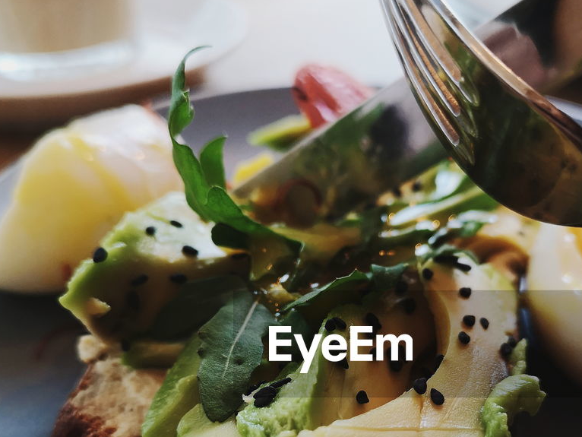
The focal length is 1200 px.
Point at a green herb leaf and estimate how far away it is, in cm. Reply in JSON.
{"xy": [214, 188], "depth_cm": 27.0}
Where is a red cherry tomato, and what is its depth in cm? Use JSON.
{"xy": [326, 93], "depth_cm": 35.7}
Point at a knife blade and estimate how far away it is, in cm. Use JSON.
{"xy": [398, 114], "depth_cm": 31.6}
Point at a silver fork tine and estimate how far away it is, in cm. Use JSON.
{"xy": [412, 23], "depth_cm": 25.2}
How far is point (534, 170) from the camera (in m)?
0.25
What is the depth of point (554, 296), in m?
0.29
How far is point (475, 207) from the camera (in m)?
0.32
